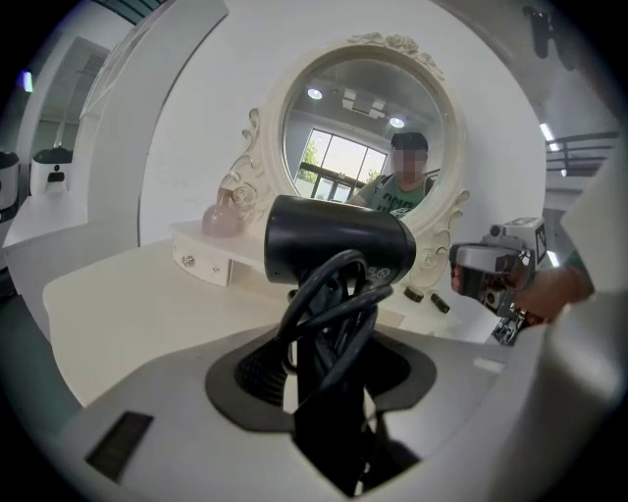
What distance is the small drawer shelf at [208, 263] from the camera at?
Answer:
~0.266 m
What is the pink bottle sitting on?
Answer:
The small drawer unit on the vanity
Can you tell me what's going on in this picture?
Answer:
A gripper is holding a black hair dryer with a bundled cord in front of a white vanity table with an ornate mirror, which reflects a person in a green top.
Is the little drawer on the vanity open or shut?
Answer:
Shut
